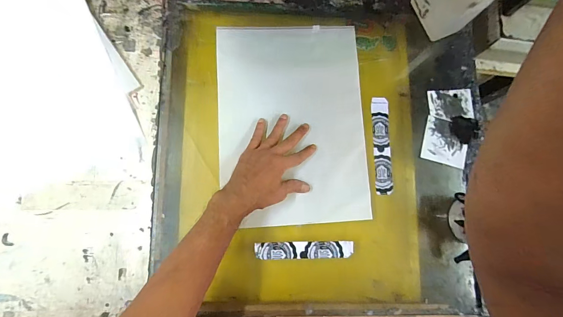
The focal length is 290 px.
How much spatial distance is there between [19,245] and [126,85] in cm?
29.2

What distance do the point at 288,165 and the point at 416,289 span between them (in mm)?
322

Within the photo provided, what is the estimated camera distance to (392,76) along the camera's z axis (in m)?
0.587

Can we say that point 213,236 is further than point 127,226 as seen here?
No

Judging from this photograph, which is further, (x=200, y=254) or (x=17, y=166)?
(x=17, y=166)

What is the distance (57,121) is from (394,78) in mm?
606

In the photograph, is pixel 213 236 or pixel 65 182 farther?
pixel 65 182

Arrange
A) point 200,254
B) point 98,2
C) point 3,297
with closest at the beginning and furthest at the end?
1. point 200,254
2. point 3,297
3. point 98,2

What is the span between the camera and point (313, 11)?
54.1cm

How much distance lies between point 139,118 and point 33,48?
196 mm

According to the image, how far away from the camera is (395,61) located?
587mm

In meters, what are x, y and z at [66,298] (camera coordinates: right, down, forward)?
(-0.319, 0.207, 0.435)

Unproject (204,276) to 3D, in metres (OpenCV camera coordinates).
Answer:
(-0.093, 0.142, 0.355)

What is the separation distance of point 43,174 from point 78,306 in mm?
209

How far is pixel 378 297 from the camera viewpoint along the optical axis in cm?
47.8

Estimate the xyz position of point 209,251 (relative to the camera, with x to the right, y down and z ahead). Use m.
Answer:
(-0.089, 0.115, 0.363)

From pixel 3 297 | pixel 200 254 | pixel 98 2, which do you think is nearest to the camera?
pixel 200 254

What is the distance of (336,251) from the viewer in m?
0.478

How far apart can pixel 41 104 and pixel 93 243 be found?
23.8 centimetres

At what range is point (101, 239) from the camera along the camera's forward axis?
45.4 centimetres

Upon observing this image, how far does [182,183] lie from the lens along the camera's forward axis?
495 millimetres

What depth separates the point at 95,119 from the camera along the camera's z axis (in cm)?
47.7

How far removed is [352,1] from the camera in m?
0.544
